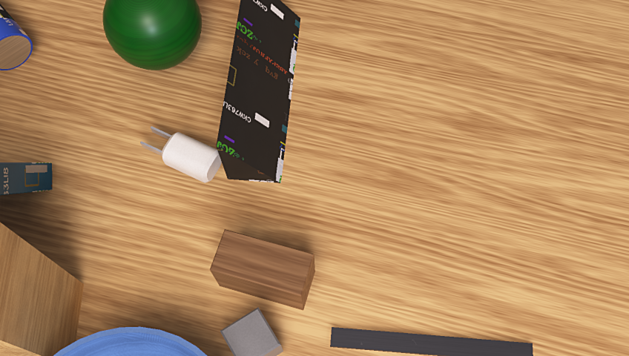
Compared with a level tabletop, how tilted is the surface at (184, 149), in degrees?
0
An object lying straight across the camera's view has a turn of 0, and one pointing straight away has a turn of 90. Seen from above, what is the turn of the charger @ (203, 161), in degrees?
27
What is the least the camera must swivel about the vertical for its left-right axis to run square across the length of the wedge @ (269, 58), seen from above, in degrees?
8
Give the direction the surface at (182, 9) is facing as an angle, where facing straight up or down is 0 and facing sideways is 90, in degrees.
50
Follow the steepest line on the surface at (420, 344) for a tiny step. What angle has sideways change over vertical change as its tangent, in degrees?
90
